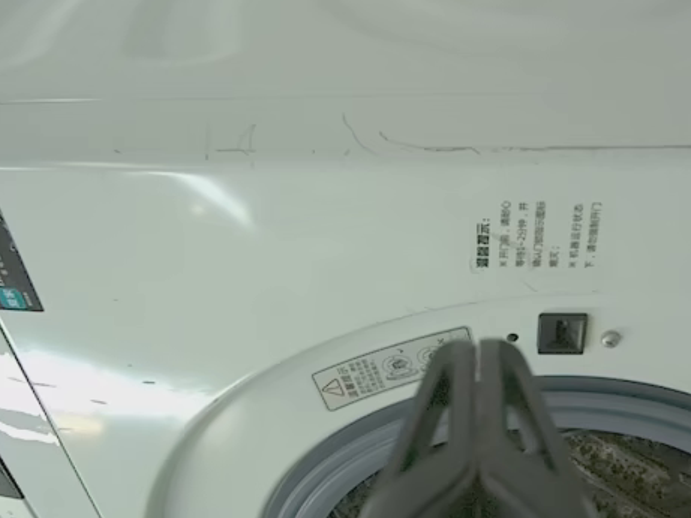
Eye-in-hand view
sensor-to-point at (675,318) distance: 12.3 in
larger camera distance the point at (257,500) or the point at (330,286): the point at (257,500)
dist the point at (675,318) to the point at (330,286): 6.0 in
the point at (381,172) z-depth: 10.8 in
